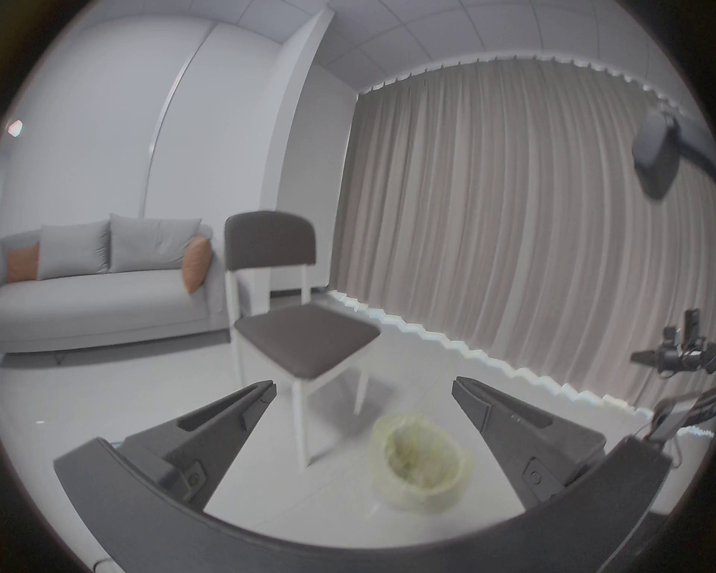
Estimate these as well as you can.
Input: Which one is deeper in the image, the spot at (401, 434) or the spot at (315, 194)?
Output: the spot at (315, 194)
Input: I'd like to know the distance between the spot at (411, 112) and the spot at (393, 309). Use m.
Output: ~2.2 m
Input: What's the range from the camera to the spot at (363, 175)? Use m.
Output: ~2.1 m
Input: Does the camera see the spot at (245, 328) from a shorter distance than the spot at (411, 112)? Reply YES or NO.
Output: YES
